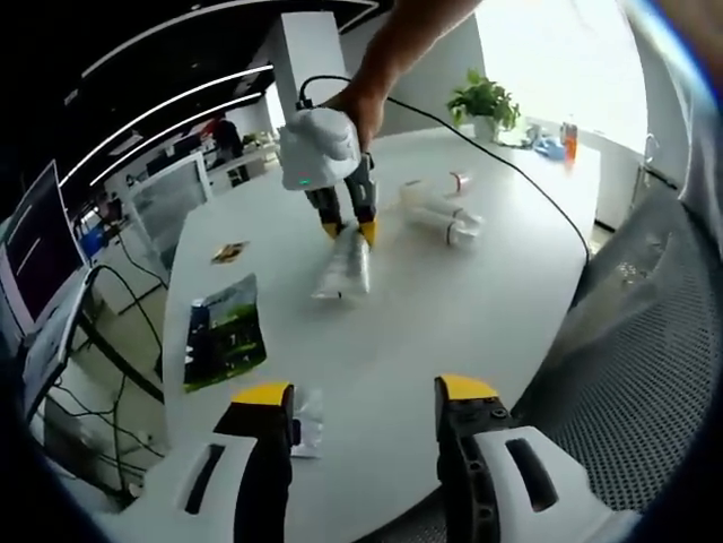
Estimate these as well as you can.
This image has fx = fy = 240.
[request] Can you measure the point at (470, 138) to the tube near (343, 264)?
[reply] 107.7 cm
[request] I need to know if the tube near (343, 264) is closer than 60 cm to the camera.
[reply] yes
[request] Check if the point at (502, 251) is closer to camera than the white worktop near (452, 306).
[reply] no
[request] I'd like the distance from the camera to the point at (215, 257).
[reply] 40.0 cm
